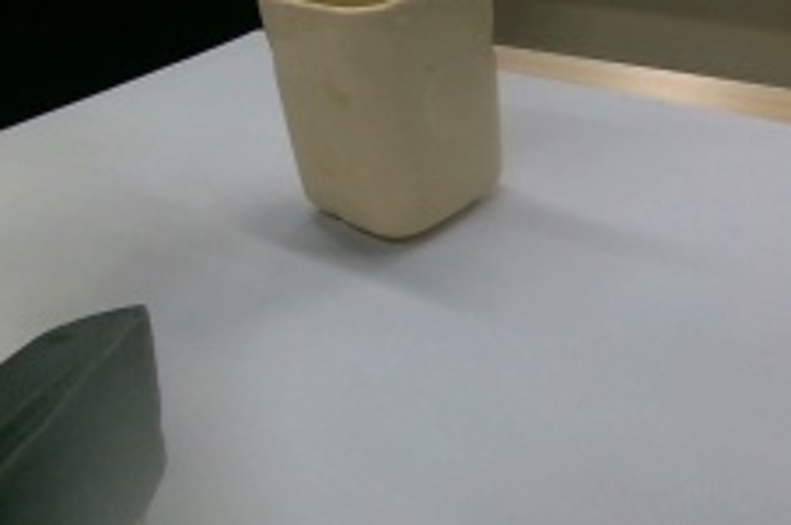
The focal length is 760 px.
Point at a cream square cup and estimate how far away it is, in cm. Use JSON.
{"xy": [376, 19], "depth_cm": 28.8}
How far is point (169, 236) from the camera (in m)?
0.38
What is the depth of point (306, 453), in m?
0.25
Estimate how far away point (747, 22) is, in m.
1.43
